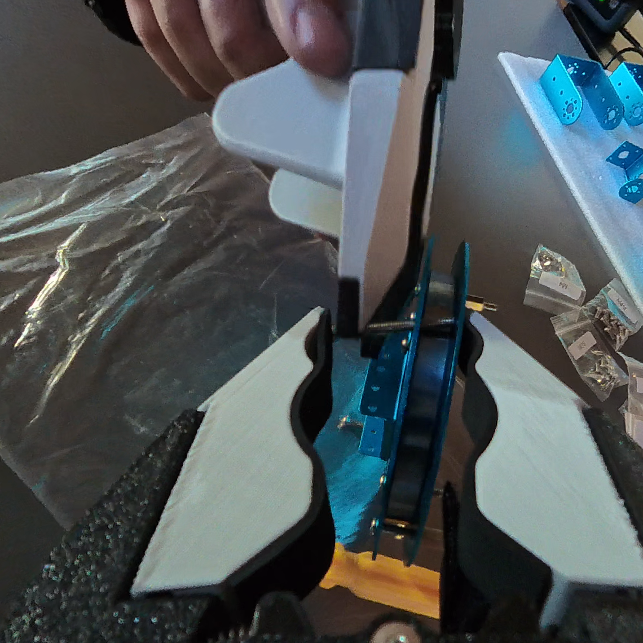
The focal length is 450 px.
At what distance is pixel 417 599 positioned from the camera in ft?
0.587

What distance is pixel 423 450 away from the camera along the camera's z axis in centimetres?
12.2

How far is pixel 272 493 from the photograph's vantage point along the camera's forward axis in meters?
0.075

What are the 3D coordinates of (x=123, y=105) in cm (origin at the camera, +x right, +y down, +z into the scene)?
(-10.2, -11.5, 28.3)

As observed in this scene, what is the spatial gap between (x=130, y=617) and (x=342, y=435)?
0.161 metres

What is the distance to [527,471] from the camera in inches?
2.81

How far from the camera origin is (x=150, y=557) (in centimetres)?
6.8

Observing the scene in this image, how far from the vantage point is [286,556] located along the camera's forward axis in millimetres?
67

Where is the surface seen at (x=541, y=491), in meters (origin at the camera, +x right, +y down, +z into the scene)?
(0.036, 0.028, 0.067)

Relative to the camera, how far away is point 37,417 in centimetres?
19.7

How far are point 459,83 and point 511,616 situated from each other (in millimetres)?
420

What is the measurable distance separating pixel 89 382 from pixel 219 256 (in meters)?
0.085

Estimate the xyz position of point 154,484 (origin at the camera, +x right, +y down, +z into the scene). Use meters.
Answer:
(-0.027, 0.028, 0.081)

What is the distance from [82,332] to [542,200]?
321 millimetres

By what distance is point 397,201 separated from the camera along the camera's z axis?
120 millimetres

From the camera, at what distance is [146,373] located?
0.214 metres
